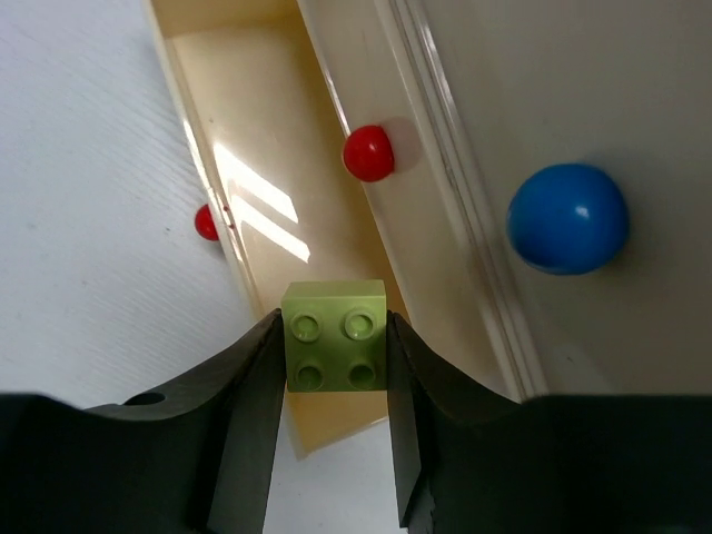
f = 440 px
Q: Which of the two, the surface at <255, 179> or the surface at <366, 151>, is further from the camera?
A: surface at <255, 179>
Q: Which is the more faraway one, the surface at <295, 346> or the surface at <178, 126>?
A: surface at <178, 126>
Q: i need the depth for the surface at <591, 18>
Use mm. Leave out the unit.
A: 61
